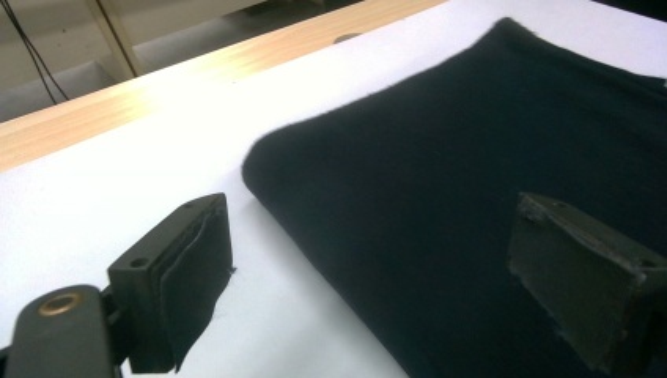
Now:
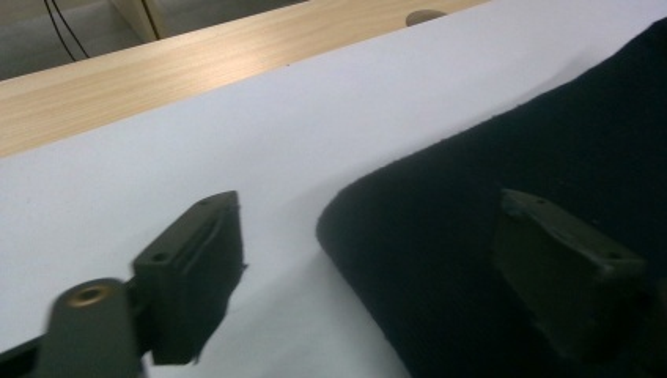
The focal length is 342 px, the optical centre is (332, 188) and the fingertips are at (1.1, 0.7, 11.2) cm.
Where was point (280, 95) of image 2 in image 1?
[227, 103]
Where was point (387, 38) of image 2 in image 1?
[316, 54]
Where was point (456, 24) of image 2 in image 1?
[370, 39]
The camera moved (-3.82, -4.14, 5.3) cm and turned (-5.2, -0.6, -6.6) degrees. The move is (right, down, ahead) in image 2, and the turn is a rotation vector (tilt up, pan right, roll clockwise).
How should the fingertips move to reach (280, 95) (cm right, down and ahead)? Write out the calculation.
Match in image 1: (227, 103)
Lens distortion: small
Without the rotation = (227, 103) rotated by (5.2, 0.6, 6.6) degrees = (240, 58)
Shift in x = 240 - 280 = -40 px
Pixels from centre = 240 - 332 = -92 px
Depth = (focal length * move right - pixels from centre * move ahead) / shift = (342 * (-3.82) - (-92) * 5.3) / (-40) = (-1306.44 - (-487.6)) / (-40) = -818.84 / (-40) = 20.5 cm
Right of the camera = (x - centre x) * depth / focal length = (280 - 332) * 20.5 / 342 = -3.1 cm
Down from the camera = (y - centre y) * depth / focal length = (95 - 188) * 20.5 / 342 = -5.6 cm
Offset = (right, down, depth) - fingertips = (-3.1, -5.6, 20.5) - (1.1, 0.7, 11.2) = (-4.2, -6.3, 9.3) cm
Is that point where the fingertips would close? no
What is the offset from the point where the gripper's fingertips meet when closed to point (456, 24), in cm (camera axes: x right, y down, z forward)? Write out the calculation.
Match in image 1: (370, 39)
Lens distortion: small
Without the rotation = (370, 39) rotated by (5.2, 0.6, 6.6) degrees = (395, 6)
Shift in x = 395 - 456 = -61 px
Pixels from centre = 395 - 332 = 63 px
Depth = (focal length * move right - pixels from centre * move ahead) / shift = (342 * (-3.82) - 63 * 5.3) / (-61) = (-1306.44 - 333.9) / (-61) = -1640.34 / (-61) = 26.9 cm
Right of the camera ≈ 9.9 cm
Down from the camera ≈ -13.0 cm
Offset = (right, down, depth) - fingertips = (9.9, -13.0, 26.9) - (1.1, 0.7, 11.2) = (8.8, -13.7, 15.7) cm
Is that point where the fingertips would close? no
